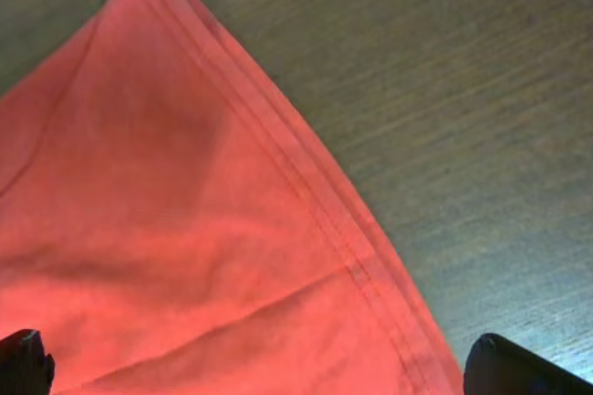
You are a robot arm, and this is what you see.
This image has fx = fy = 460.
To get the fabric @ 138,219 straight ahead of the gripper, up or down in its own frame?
It's down.
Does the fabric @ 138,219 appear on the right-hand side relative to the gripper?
no
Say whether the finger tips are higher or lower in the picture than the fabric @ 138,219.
In the picture, the finger tips appear lower than the fabric @ 138,219.
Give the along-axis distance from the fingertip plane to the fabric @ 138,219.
About 11.5 centimetres, forward only.
